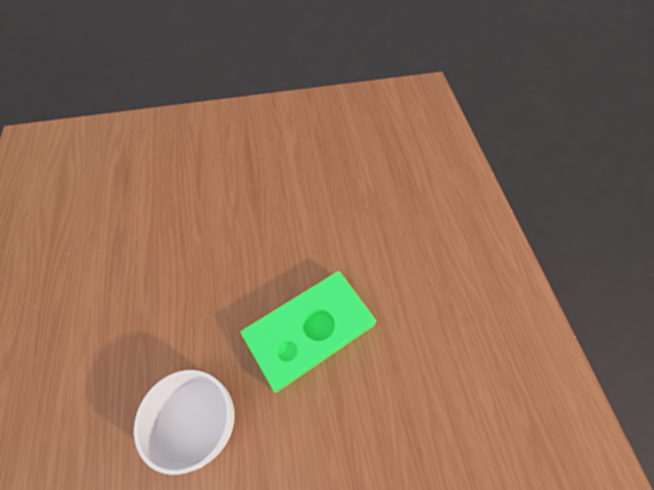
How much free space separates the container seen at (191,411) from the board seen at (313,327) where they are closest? 2.8 cm.
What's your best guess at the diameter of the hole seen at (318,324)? 2.6 cm.
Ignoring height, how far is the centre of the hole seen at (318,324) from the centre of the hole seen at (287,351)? 3.1 cm.
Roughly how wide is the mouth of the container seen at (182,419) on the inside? 5.9 cm.
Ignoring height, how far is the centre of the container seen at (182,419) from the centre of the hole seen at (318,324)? 11.4 cm.
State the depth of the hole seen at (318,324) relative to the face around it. 1.2 cm.
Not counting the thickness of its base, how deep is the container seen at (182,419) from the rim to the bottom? 2.5 cm.
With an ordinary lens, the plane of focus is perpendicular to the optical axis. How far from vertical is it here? 62 degrees.
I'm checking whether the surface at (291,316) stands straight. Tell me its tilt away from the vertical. 90 degrees.
